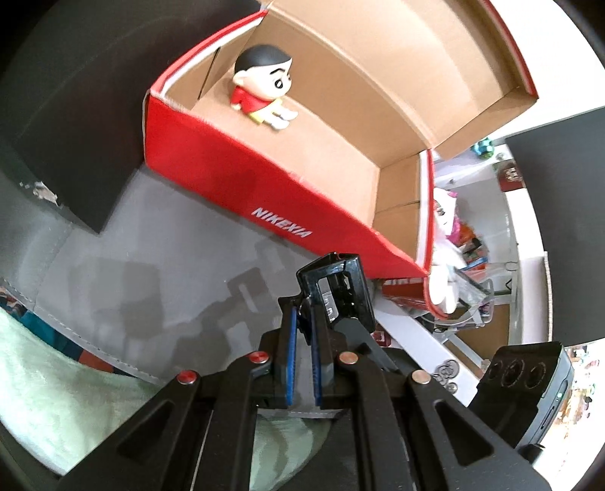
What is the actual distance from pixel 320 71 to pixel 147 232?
0.909ft

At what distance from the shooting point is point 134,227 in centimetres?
16.3

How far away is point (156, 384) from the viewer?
144 millimetres

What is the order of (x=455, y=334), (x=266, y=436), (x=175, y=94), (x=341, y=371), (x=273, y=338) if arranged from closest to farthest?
(x=341, y=371), (x=273, y=338), (x=175, y=94), (x=266, y=436), (x=455, y=334)

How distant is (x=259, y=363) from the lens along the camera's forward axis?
2.92 inches

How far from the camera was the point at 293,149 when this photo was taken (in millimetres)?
286

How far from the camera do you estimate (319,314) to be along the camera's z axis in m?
0.109

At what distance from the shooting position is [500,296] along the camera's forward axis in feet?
2.727

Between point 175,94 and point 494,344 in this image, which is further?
point 494,344

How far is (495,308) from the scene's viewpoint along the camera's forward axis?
833 mm

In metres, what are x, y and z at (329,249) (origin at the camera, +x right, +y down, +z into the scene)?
(0.029, 0.004, 0.252)

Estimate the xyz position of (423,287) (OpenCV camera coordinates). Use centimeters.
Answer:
(15.2, 5.2, 26.4)

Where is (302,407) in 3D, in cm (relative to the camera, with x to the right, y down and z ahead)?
(-0.1, 18.3, 21.8)

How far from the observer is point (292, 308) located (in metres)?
0.112

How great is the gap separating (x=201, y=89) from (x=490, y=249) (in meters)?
0.858

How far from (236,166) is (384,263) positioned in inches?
7.13

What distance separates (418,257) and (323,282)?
7.18 inches

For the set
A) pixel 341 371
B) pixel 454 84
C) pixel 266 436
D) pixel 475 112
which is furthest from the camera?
pixel 475 112

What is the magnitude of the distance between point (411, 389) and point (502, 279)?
3.916 feet

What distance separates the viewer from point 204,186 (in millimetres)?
188

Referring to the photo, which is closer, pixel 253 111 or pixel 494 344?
pixel 253 111

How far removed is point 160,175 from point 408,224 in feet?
0.994

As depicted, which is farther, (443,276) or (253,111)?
(443,276)
